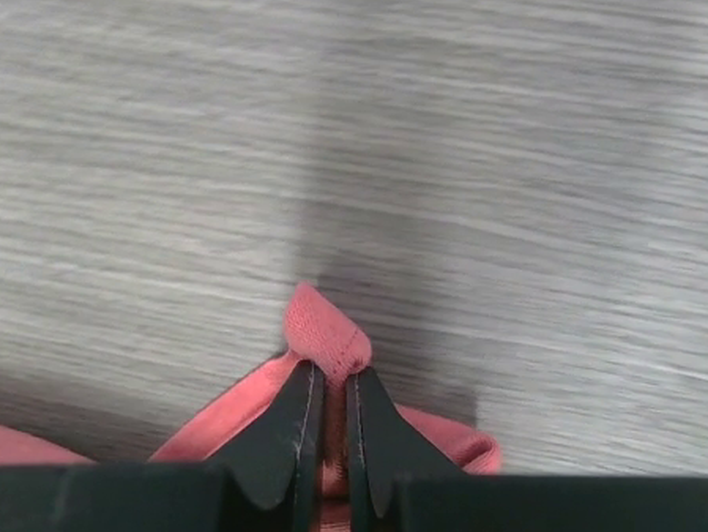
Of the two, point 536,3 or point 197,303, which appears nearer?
point 536,3

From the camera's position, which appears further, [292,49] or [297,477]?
[292,49]

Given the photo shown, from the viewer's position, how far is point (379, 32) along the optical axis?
0.139 m

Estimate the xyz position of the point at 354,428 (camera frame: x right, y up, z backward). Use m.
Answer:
(0.000, -0.028, -0.104)

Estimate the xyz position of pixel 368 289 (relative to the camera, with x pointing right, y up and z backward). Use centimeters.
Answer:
(0.3, -0.6, -15.0)

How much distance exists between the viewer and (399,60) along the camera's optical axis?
13.9 cm

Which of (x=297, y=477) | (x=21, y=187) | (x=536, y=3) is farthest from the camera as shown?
(x=21, y=187)

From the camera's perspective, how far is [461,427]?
15.3 centimetres

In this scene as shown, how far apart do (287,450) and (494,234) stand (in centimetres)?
7.8

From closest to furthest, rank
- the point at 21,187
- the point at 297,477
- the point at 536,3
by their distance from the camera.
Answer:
the point at 297,477, the point at 536,3, the point at 21,187

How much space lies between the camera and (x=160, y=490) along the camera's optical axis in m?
0.035

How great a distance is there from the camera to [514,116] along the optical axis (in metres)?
0.139

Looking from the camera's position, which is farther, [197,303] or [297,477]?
[197,303]

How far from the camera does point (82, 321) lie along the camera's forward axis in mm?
161

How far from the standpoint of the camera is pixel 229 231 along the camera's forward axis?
0.152 m

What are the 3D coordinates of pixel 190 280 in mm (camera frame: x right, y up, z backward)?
(-41, -4, -156)

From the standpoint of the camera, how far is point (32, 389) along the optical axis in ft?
0.550

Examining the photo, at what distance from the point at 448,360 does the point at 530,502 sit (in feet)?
0.392

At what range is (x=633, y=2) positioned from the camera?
131mm

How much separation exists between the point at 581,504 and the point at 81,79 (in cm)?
15.1

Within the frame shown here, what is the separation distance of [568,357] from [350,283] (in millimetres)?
55

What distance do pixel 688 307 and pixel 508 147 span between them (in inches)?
2.19

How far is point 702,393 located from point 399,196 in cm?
8.6
